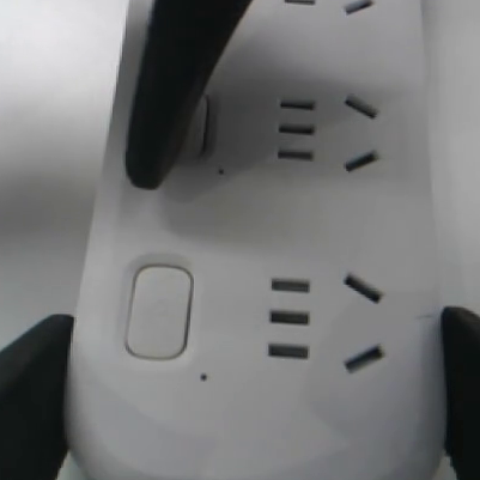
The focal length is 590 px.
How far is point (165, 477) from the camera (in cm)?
10.0
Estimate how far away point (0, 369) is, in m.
0.091
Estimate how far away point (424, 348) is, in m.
0.111
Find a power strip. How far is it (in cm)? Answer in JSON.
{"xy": [253, 212], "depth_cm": 11.9}
